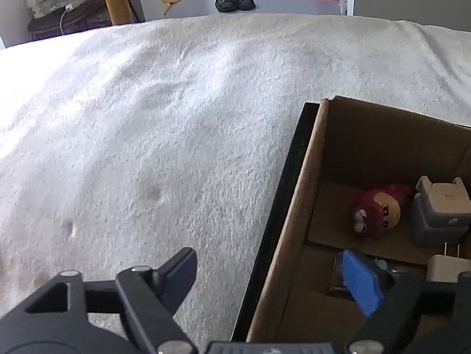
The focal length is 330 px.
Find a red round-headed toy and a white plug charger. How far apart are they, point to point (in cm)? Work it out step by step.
Red round-headed toy: at (378, 212), depth ~ 24.1 cm
White plug charger: at (448, 267), depth ~ 21.7 cm
Difference across the image ~ 6.9 cm
Depth difference = 24.1 - 21.7 = 2.4 cm
Distance = sqrt(difference across the image**2 + depth difference**2) = sqrt(6.9**2 + 2.4**2) = 7.3 cm
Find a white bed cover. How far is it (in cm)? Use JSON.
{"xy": [144, 124], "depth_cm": 41.1}
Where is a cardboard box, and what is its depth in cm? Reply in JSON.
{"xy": [297, 190], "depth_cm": 18.9}
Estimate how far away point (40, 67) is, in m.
0.626
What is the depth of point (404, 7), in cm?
137.7
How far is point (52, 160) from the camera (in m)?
0.383
